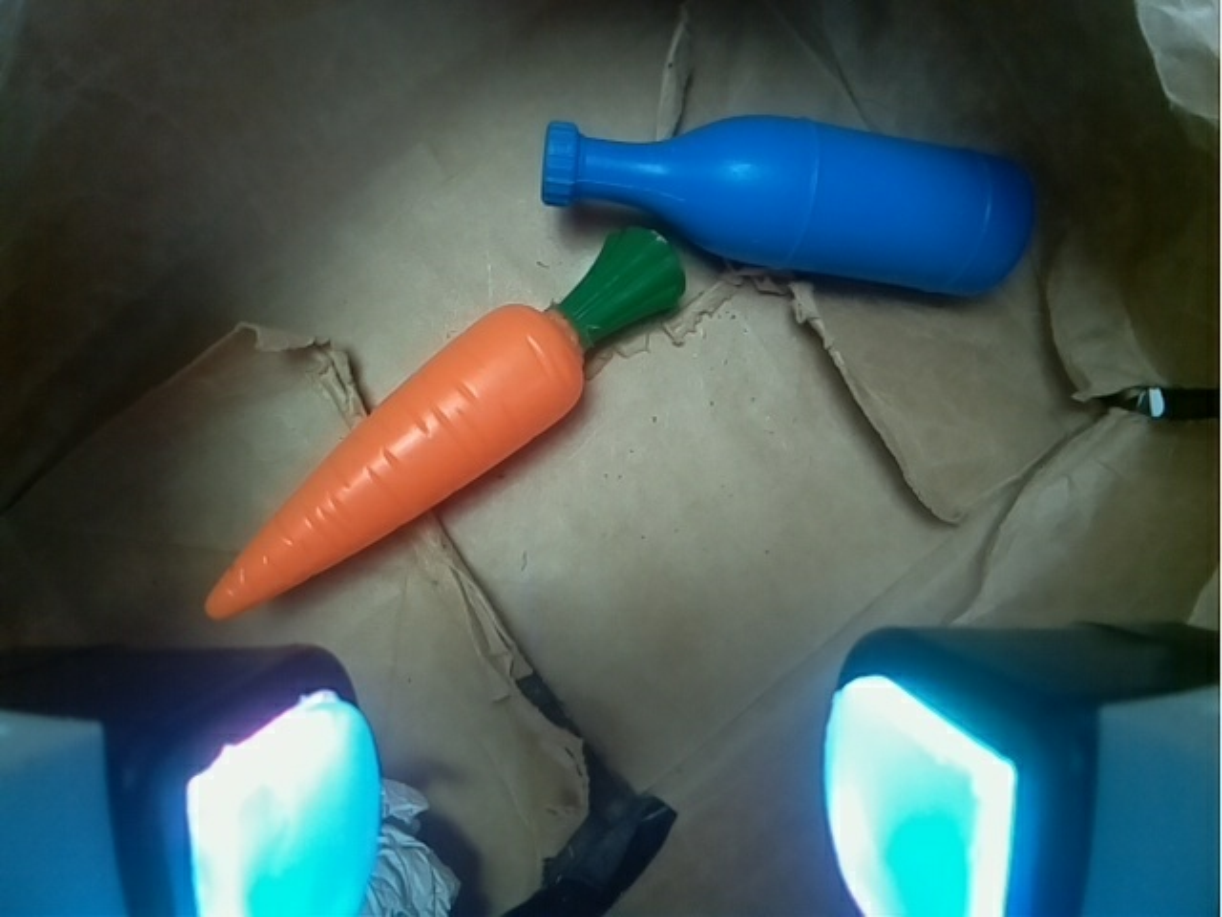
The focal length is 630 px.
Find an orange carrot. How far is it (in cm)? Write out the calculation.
Location: (428, 449)
Opposite edges: (208, 597), (676, 256)
Apparent size = √((676 - 208)² + (597 - 256)²) = 579 px
Real size ≈ 12.7 cm
Depth = focal length · real size / apparent size = 630 · 12.7 / 579 = 13.8 cm
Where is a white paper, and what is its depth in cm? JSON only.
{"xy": [403, 862], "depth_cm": 12.3}
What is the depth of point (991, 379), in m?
0.158
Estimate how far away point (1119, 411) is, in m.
0.139
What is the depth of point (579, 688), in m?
0.154
